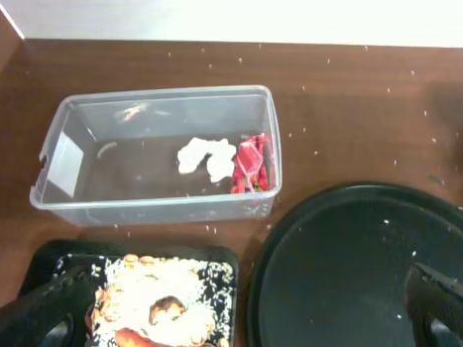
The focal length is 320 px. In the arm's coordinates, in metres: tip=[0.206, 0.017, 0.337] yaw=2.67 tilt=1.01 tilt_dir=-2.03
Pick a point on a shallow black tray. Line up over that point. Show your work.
Shallow black tray: at (221, 263)
Spot straight below the gripper: below the image
Gap right in the image ≈ -0.046 m
Gap up in the image ≈ 0.103 m
Image right, in the arm's axes = (cos(yaw), sin(yaw)) = (cos(2.67), sin(2.67)) = (-0.891, 0.454)
Image up, in the arm's axes = (-sin(yaw), cos(yaw)) = (-0.454, -0.891)
Move = gap right × image right + gap up × image up = -0.046 × (-0.891, 0.454) + 0.103 × (-0.454, -0.891) = (-0.006, -0.113) m
Target = tip + move = (0.206, 0.017) + (-0.006, -0.113) = (0.200, -0.096) m
Length of the move = √((-0.006)² + (-0.113)²) = 0.113 m
Lined up already (within 0.02 m)? 0.113 ≥ 0.02, so no
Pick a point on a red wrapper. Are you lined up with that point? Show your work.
Red wrapper: at (253, 164)
Spot straight below the gripper: below the image
Gap right in the image ≈ -0.003 m
Gap up in the image ≈ 0.258 m
Image right, in the arm's axes = (cos(yaw), sin(yaw)) = (cos(2.67), sin(2.67)) = (-0.891, 0.454)
Image up, in the arm's axes = (-sin(yaw), cos(yaw)) = (-0.454, -0.891)
Move = gap right × image right + gap up × image up = -0.003 × (-0.891, 0.454) + 0.258 × (-0.454, -0.891) = (-0.114, -0.231) m
Target = tip + move = (0.206, 0.017) + (-0.114, -0.231) = (0.092, -0.214) m
Length of the move = √((-0.114)² + (-0.231)²) = 0.258 m
Lined up (within 0.02 m)? 0.258 ≥ 0.02, so no
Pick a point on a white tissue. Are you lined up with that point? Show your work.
White tissue: at (219, 153)
Spot straight below the gripper: below the image
Gap right in the image ≈ -0.058 m
Gap up in the image ≈ 0.275 m
Image right, in the arm's axes = (cos(yaw), sin(yaw)) = (cos(2.67), sin(2.67)) = (-0.891, 0.454)
Image up, in the arm's axes = (-sin(yaw), cos(yaw)) = (-0.454, -0.891)
Move = gap right × image right + gap up × image up = -0.058 × (-0.891, 0.454) + 0.275 × (-0.454, -0.891) = (-0.073, -0.271) m
Target = tip + move = (0.206, 0.017) + (-0.073, -0.271) = (0.133, -0.254) m
Length of the move = √((-0.073)² + (-0.271)²) = 0.281 m
Lined up (within 0.02 m)? 0.281 ≥ 0.02, so no
